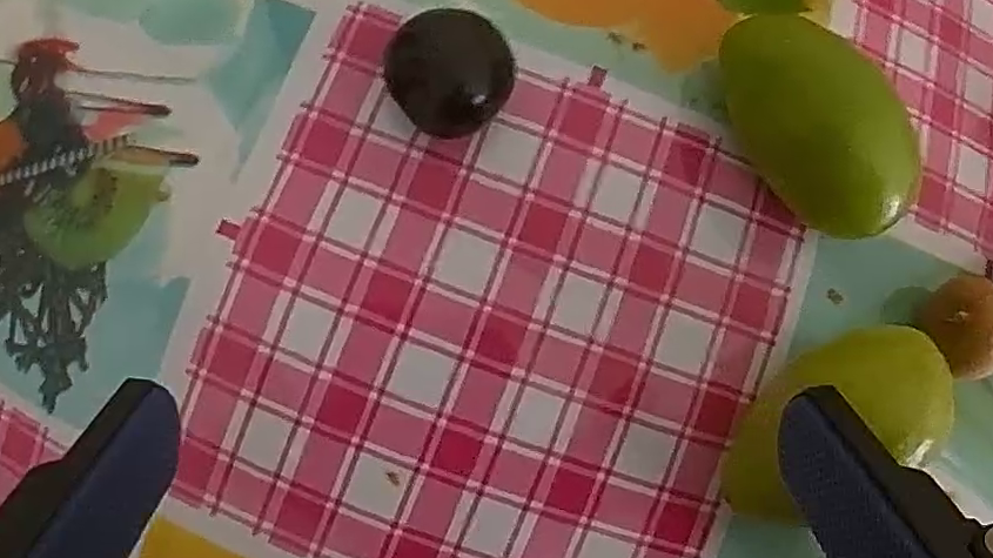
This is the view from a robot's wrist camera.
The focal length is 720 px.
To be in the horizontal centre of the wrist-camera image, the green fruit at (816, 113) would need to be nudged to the left.
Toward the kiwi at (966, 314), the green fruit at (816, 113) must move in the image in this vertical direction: down.
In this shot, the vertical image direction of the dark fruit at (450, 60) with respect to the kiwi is up.
